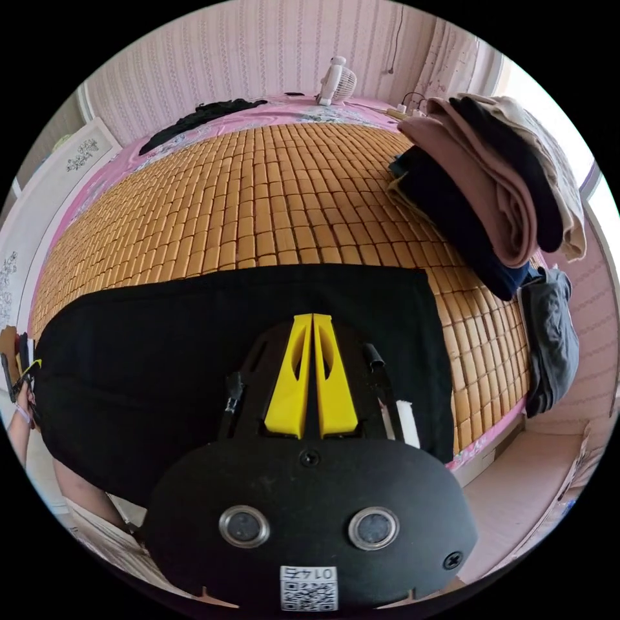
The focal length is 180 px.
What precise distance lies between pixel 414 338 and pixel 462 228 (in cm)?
19.1

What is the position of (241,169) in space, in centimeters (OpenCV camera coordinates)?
(-14.7, -31.2, 29.6)

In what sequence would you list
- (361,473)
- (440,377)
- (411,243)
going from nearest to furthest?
(361,473) < (440,377) < (411,243)

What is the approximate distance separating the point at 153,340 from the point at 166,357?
0.035 m

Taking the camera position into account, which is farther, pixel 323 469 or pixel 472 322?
pixel 472 322

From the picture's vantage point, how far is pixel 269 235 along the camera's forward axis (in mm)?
234

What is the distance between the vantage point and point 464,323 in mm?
205

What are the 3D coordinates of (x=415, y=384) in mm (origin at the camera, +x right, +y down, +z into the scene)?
(119, 77, 178)

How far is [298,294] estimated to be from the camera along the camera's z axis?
0.205 m

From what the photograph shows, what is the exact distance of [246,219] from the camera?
0.802ft

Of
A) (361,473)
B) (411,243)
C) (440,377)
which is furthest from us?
(411,243)

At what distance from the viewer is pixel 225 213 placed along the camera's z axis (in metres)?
0.252

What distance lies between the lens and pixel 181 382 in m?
0.170

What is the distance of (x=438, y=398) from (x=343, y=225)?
263mm

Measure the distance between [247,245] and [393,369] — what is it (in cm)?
24.0

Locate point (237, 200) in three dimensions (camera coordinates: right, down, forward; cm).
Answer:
(-12.6, -19.8, 26.0)

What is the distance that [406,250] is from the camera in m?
0.234

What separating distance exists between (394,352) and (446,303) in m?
0.116

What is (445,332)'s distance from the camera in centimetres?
20.0

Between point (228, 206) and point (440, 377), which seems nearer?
point (440, 377)

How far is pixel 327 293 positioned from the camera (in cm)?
20.7

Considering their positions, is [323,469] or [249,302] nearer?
[323,469]

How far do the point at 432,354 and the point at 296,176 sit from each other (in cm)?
37.0
